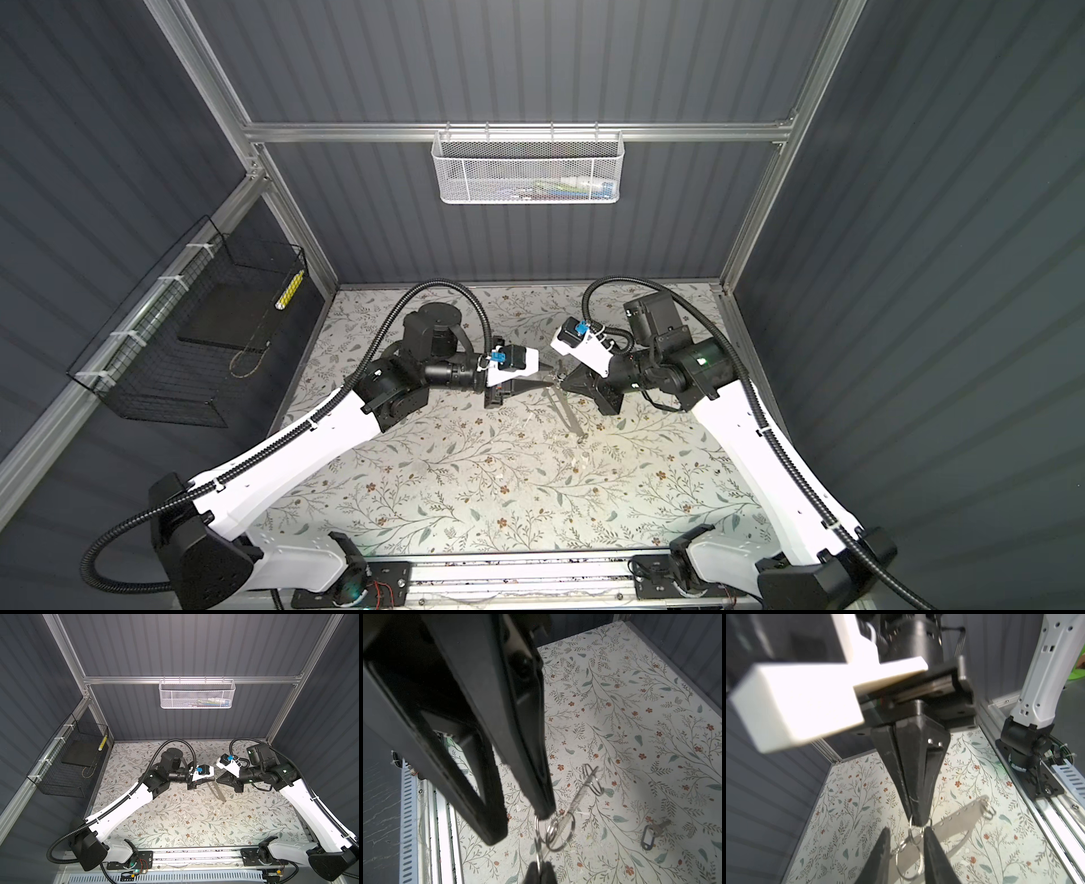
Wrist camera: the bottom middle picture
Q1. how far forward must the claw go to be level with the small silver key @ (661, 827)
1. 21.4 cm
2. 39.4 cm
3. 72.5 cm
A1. 1. 21.4 cm

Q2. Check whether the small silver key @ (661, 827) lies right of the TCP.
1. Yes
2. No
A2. 1. Yes

